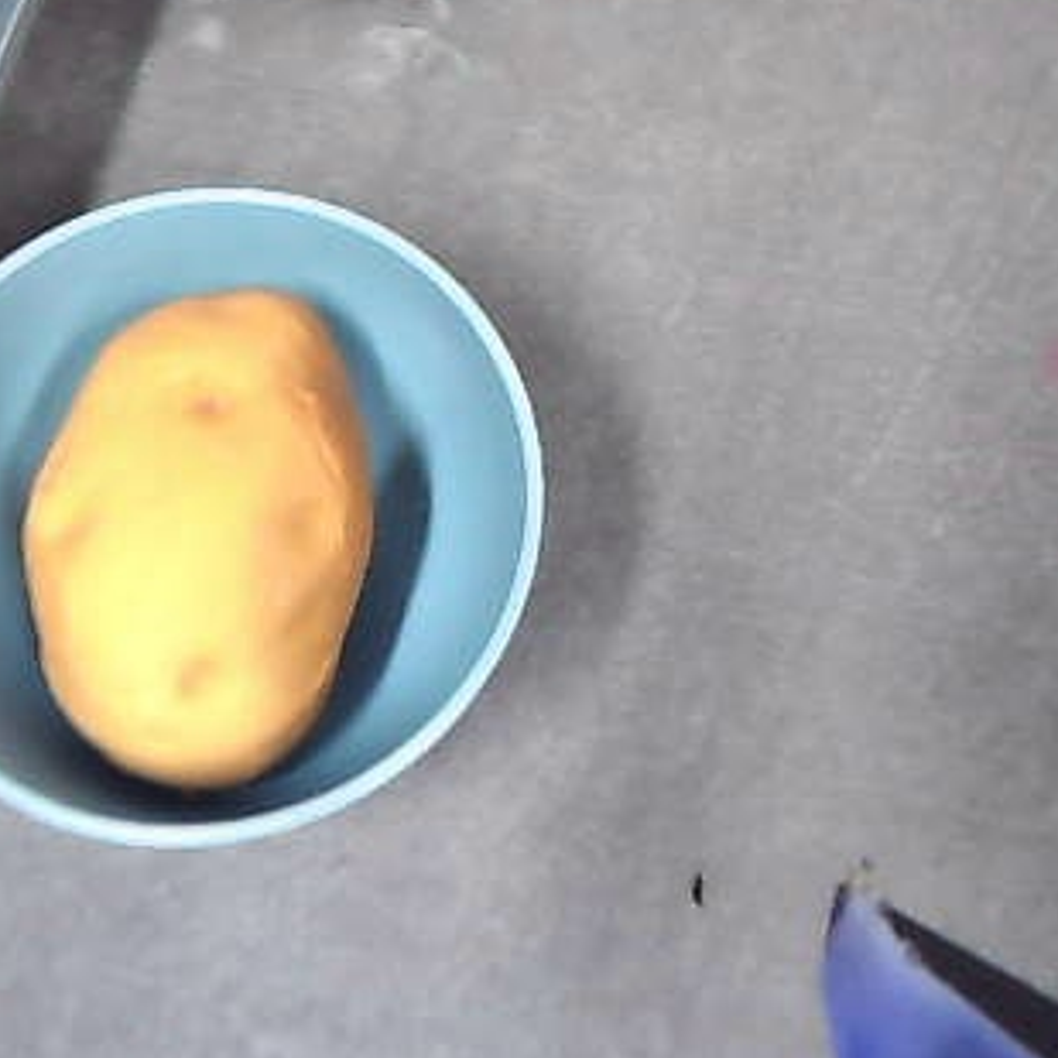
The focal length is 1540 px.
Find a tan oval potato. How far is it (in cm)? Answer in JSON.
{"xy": [196, 511], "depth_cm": 26.6}
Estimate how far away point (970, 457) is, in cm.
31.6
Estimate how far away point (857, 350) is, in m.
0.325
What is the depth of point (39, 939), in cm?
30.8
